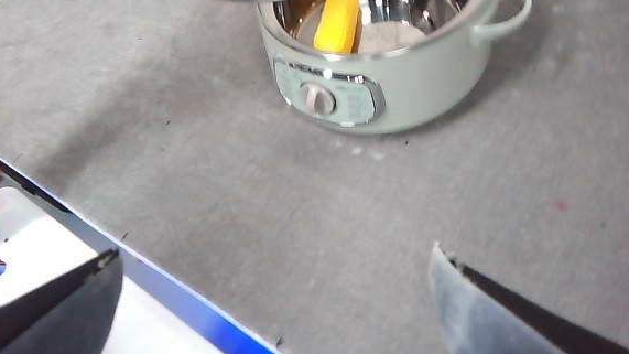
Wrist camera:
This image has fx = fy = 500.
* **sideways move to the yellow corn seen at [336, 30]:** right 54 millimetres
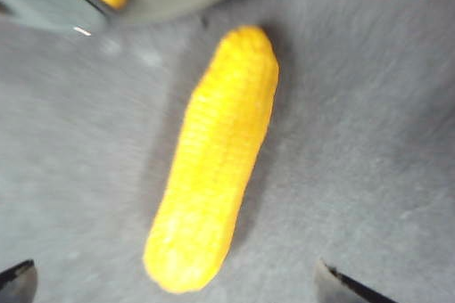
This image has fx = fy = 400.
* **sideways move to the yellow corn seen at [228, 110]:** right 20 millimetres
